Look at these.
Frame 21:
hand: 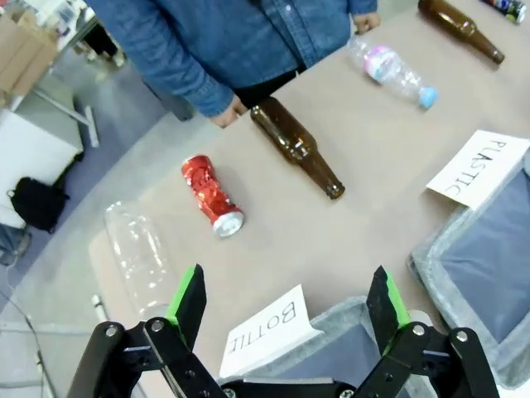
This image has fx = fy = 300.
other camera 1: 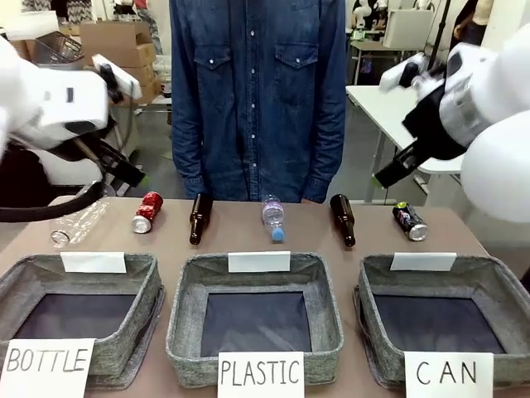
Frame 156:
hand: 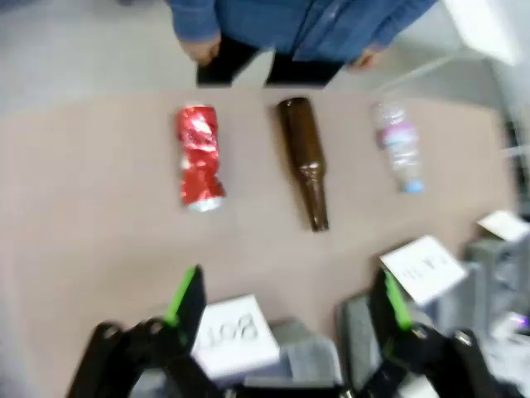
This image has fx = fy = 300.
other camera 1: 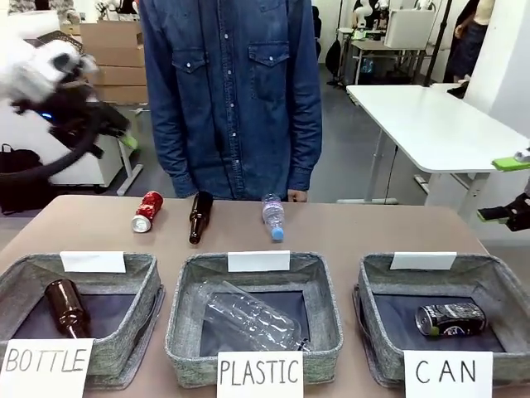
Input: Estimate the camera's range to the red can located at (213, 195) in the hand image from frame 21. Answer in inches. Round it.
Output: 17
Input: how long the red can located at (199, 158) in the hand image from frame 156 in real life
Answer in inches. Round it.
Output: 5
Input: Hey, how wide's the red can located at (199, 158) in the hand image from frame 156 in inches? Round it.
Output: 2
